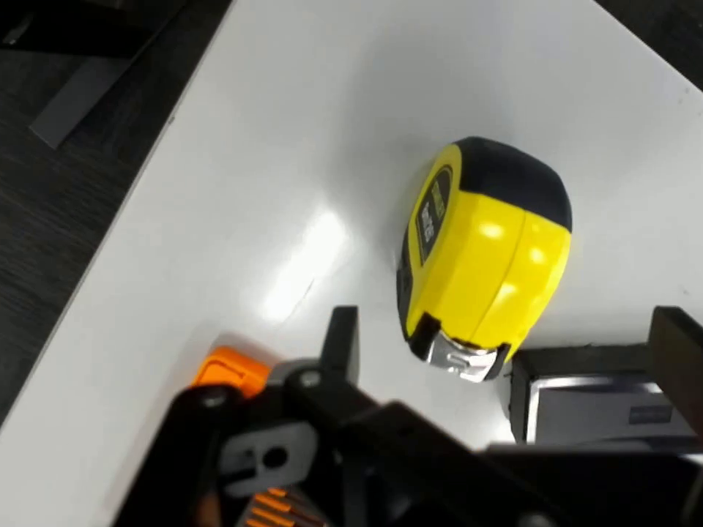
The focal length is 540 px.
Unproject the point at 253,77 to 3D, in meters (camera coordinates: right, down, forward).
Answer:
(-0.041, -0.079, 0.235)

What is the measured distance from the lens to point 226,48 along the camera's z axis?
0.232 m

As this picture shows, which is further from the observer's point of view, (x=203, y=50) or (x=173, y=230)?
(x=203, y=50)

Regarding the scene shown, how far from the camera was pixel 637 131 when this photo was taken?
23.4 centimetres

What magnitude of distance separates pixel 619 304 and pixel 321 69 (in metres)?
0.182

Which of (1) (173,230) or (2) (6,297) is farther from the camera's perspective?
(2) (6,297)

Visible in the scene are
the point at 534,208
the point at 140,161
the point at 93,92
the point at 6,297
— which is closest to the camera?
the point at 534,208

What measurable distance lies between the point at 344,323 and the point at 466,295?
2.05 inches

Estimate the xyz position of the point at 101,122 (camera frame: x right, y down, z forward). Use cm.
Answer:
(-58.6, -33.3, 133.0)

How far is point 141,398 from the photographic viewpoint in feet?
0.939

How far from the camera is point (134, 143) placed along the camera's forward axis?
1344mm

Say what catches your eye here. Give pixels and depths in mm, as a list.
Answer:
- black box (586,410): 245 mm

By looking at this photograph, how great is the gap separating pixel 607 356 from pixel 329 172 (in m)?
0.161

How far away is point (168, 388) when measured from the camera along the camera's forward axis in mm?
284

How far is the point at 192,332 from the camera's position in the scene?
0.273 meters

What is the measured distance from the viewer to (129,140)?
4.402ft

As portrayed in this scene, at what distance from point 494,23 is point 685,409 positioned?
16.9 centimetres

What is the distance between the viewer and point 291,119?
9.42 inches
